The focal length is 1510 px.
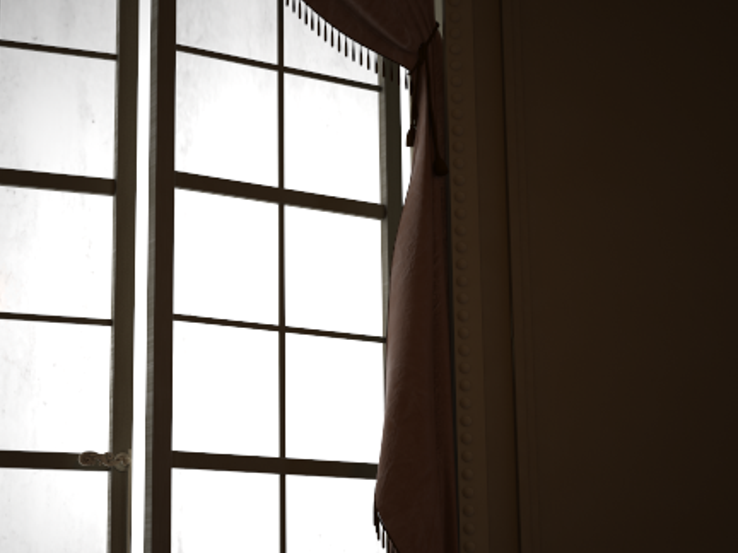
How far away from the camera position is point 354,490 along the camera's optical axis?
135 inches

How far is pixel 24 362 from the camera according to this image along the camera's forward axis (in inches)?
127

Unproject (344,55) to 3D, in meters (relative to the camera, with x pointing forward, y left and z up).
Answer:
(3.67, 0.06, 0.53)

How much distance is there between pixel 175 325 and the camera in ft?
10.7

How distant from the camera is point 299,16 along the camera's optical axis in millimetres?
3451

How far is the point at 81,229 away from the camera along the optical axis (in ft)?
11.0

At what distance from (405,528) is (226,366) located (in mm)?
539

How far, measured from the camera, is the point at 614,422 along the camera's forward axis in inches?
132

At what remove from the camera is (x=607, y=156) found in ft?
11.5

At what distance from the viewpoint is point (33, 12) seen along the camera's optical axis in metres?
3.41

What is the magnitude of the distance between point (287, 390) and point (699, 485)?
92cm

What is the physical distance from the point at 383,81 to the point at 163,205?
2.33 ft

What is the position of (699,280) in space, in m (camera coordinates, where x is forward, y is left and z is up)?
(3.44, -0.74, -0.01)

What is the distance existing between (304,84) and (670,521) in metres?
1.30

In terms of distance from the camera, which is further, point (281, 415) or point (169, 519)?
point (281, 415)

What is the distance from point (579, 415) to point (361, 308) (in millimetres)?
568

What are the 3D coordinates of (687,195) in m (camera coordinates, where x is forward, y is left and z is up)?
(3.48, -0.72, 0.18)

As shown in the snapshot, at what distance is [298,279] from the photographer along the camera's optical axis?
3.46 meters

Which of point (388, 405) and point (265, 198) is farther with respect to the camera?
point (265, 198)

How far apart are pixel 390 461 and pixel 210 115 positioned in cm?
89

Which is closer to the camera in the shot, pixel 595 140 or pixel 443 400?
pixel 443 400
